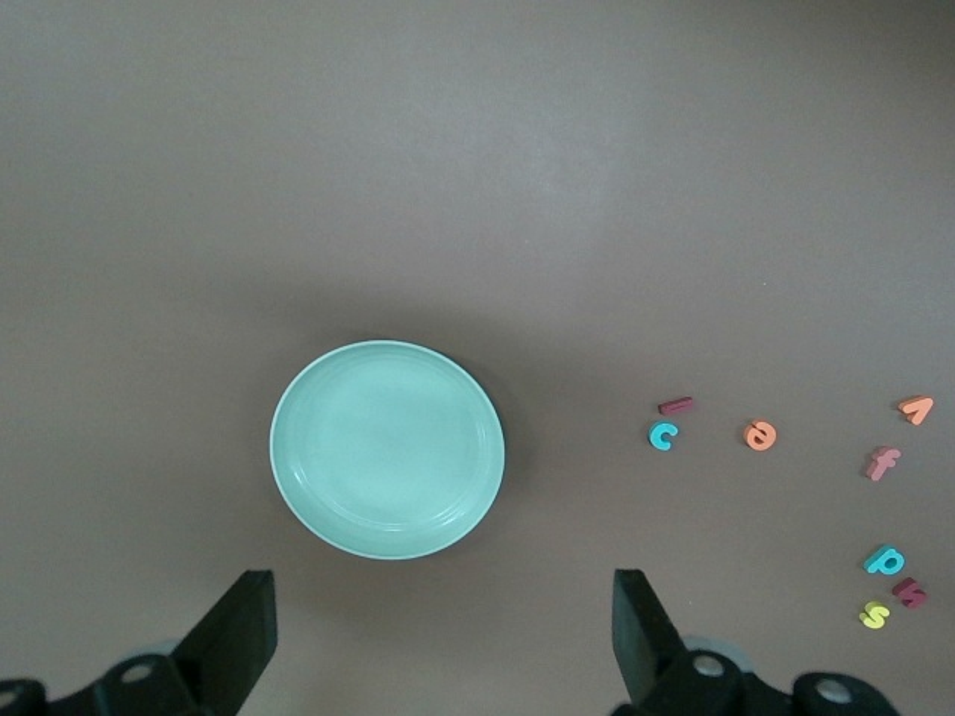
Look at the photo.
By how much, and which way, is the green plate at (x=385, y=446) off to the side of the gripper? left by 7.4 cm
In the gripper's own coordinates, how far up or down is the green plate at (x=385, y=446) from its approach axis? down by 3.9 cm
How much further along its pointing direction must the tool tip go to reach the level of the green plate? 33.9 cm
